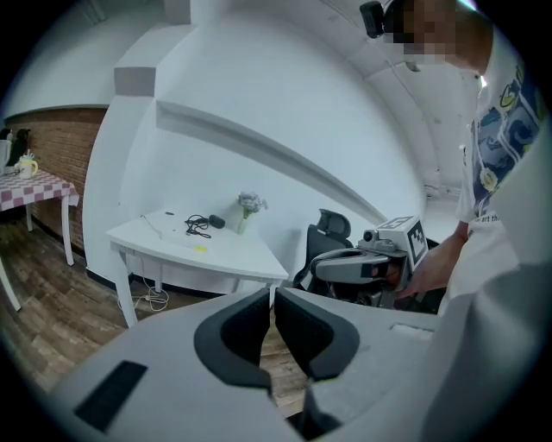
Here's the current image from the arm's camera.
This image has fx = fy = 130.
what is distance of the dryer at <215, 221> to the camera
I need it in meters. Somewhere near 0.91 m.
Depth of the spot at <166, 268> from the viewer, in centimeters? I'd estimate 93 cm.
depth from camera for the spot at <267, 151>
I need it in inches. It's about 43 in away.
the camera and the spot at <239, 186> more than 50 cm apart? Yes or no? yes
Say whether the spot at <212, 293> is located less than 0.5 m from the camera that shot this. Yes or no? no
